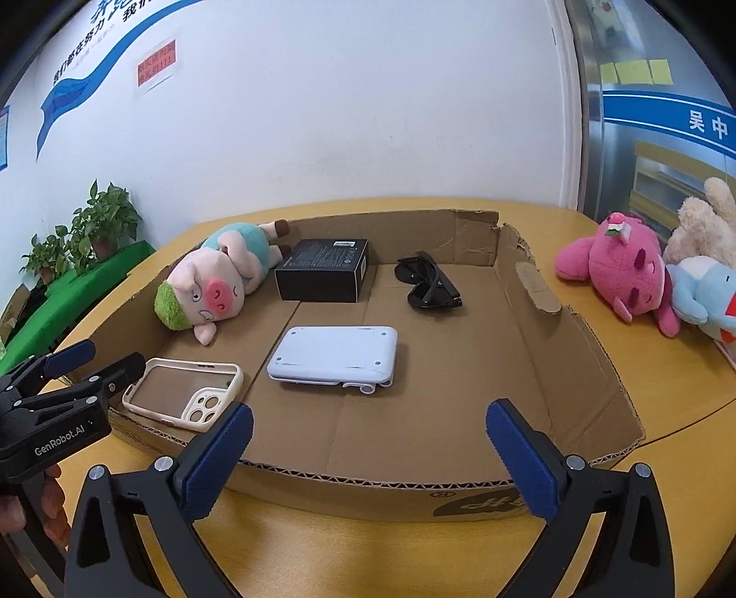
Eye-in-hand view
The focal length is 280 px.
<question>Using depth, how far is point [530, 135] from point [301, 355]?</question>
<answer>About 34.5 inches.</answer>
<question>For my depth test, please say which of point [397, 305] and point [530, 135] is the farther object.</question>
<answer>Point [530, 135].</answer>
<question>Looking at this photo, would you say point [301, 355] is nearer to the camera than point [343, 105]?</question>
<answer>Yes.</answer>
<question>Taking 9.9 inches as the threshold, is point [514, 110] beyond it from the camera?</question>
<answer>Yes.</answer>
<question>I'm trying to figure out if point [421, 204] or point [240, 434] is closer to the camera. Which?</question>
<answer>Point [240, 434].</answer>
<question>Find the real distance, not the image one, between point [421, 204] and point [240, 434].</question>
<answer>About 28.8 inches.</answer>
